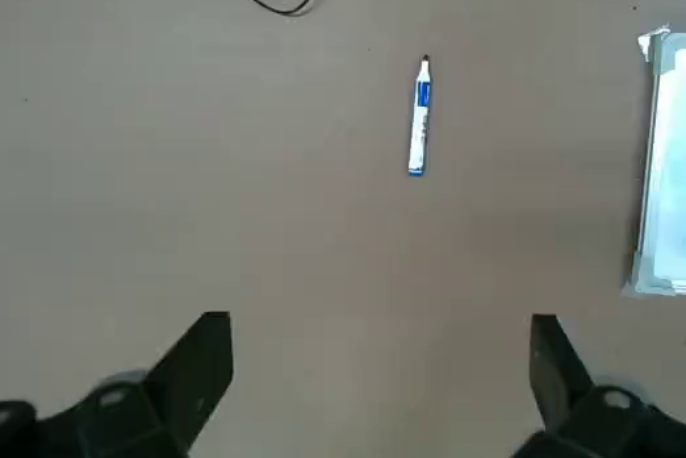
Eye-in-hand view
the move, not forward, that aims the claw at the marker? right 0.3 inches, up 1.6 inches
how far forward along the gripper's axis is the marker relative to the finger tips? 17.1 inches
